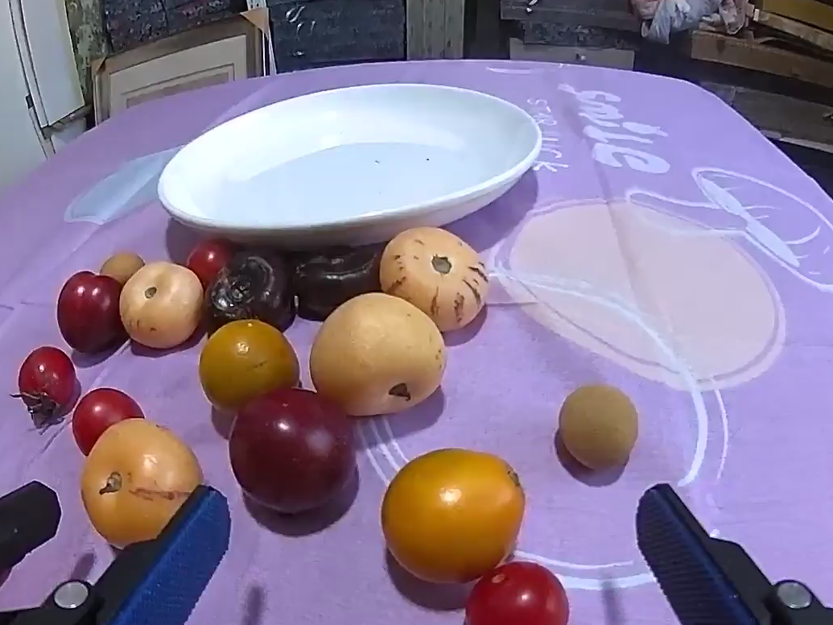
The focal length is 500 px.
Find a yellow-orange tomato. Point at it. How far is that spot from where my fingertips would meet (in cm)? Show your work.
Where the fingertips would meet: at (435, 489), depth ≈ 12.9 cm
Yellow-orange tomato: at (455, 507), depth ≈ 12.3 cm
Ahead = object depth - fingertip depth = 12.3 - 12.9 = -0.6 cm
Right of the fingertips ≈ 0.5 cm
Down from the fingertips ≈ 0.3 cm
Total distance = sqrt(ahead^2 + right^2 + down^2) = sqrt((-0.6)^2 + 0.5^2 + 0.3^2) = 0.8 cm
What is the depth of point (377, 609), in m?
0.14
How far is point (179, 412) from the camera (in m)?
0.19
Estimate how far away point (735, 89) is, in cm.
103.4
